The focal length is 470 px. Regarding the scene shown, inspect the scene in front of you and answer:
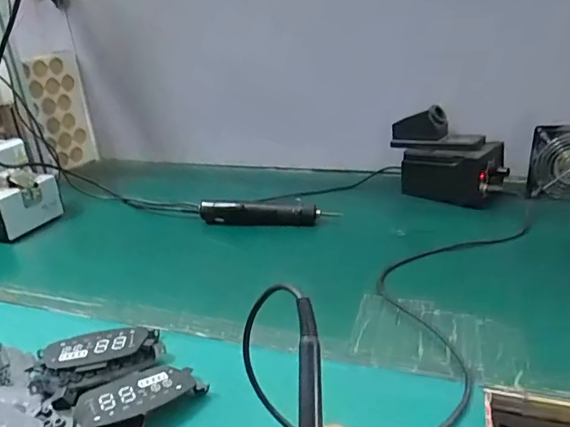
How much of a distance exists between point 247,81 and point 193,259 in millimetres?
722

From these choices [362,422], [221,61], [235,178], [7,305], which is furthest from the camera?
[221,61]

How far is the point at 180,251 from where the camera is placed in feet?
2.683

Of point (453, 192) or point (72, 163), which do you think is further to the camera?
point (72, 163)

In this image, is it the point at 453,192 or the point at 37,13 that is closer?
the point at 453,192

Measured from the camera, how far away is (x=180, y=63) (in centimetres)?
136.0

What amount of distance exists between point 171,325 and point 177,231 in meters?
0.309

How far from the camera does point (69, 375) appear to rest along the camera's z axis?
0.441 m

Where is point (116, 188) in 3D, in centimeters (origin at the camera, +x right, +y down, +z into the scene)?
(-38.9, -5.7, 107.3)

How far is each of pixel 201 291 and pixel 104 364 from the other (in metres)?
0.340

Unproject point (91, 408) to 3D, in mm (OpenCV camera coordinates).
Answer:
(-166, 167, 396)

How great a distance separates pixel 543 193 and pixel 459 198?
0.457ft

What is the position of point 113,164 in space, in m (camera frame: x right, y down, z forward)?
(-0.439, -0.126, 1.182)

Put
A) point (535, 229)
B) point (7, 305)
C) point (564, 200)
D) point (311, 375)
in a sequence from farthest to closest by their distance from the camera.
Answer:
point (564, 200) → point (535, 229) → point (7, 305) → point (311, 375)

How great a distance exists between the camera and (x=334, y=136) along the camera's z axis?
1571 mm

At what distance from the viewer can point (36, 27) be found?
109.7cm

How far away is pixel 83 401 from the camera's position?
40.5 cm

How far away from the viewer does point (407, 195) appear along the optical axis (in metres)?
0.839

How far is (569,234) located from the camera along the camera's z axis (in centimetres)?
72.1

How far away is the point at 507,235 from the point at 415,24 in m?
0.458

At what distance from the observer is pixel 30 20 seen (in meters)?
1.081

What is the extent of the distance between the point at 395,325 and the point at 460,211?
0.337m

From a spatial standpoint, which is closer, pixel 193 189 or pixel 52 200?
pixel 52 200
